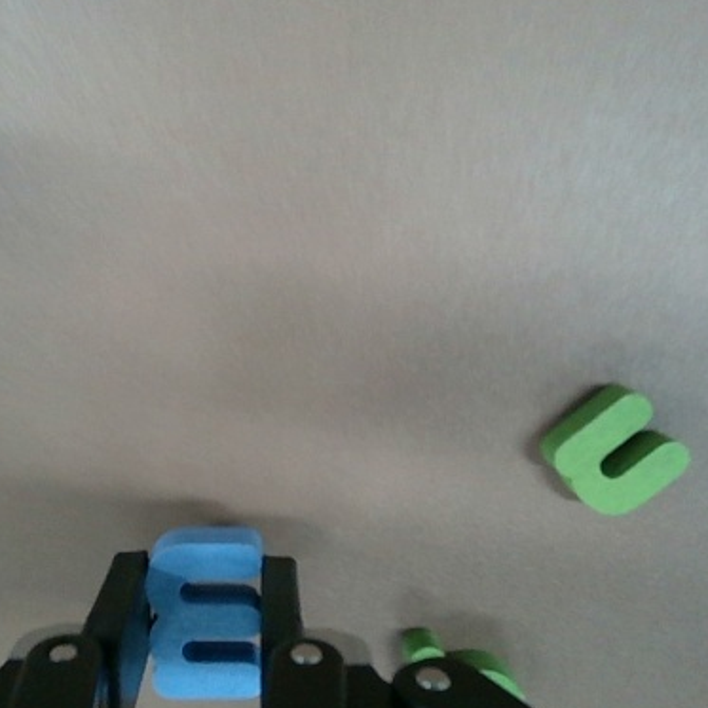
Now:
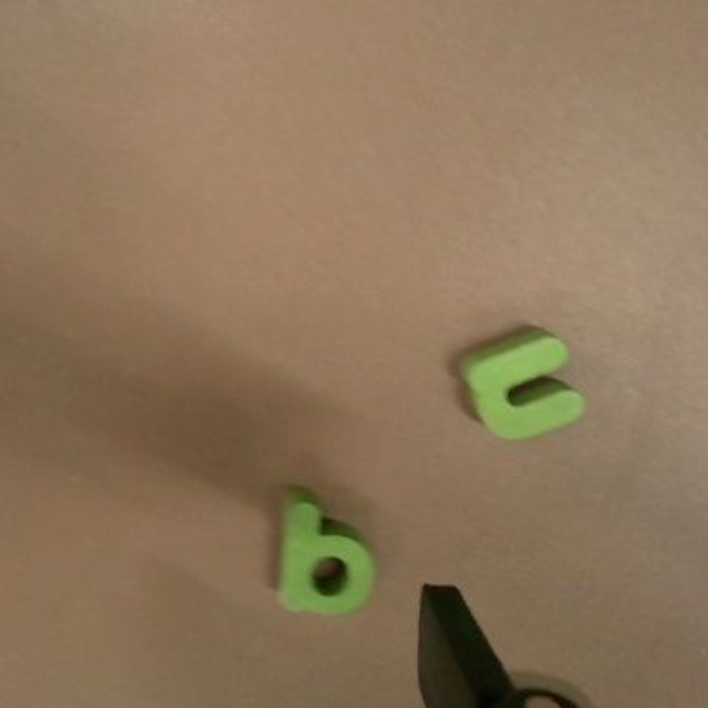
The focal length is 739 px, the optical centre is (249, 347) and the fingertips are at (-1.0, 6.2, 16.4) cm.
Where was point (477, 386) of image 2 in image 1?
[566, 470]
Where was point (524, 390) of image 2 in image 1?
[619, 457]
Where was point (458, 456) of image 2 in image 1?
[571, 544]
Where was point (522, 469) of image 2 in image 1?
[645, 536]
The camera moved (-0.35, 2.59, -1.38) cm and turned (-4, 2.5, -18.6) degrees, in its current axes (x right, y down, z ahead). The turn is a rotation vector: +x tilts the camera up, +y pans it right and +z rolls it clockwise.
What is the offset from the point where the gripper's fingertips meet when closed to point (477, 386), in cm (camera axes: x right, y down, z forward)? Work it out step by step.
Same point in image 1: (566, 470)
Lens distortion: small
Corrected for the turn = (566, 470) rotated by (4, -2.5, 18.6) degrees = (480, 503)
Parallax in y = 503 − 386 = 117 px
Pixels from centre = 503 − 347 = 156 px
Depth = (focal length × move down − pixels from centre × move ahead) / parallax = (739 × 2.59 − 156 × (-1.38)) / 117 = (1914.01 − (-215.28)) / 117 = 2129.29 / 117 = 18.2 cm
Right of the camera = (x − centre x) × depth / focal length = (477 − 249) × 18.2 / 739 = 5.6 cm
Down from the camera = (y − centre y) × depth / focal length = (386 − 347) × 18.2 / 739 = 1.0 cm
From the fingertips = (right, down, depth) − fingertips = (5.6, 1.0, 18.2) − (-1.0, 6.2, 16.4) = (6.6, -5.2, 1.8) cm
Between the fingers? no
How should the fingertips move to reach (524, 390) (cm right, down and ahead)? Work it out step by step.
Same point in image 1: (619, 457)
Lens distortion: small
Corrected for the turn = (619, 457) rotated by (4, -2.5, 18.6) degrees = (531, 507)
Parallax in y = 507 − 390 = 117 px
Pixels from centre = 507 − 347 = 160 px
Depth = (focal length × move down − pixels from centre × move ahead) / parallax = (739 × 2.59 − 160 × (-1.38)) / 117 = (1914.01 − (-220.8)) / 117 = 2134.81 / 117 = 18.2 cm
Right of the camera = (x − centre x) × depth / focal length = (524 − 249) × 18.2 / 739 = 6.8 cm
Down from the camera = (y − centre y) × depth / focal length = (390 − 347) × 18.2 / 739 = 1.1 cm
From the fingertips = (right, down, depth) − fingertips = (6.8, 1.1, 18.2) − (-1.0, 6.2, 16.4) = (7.8, -5.1, 1.8) cm
Between the fingers? no
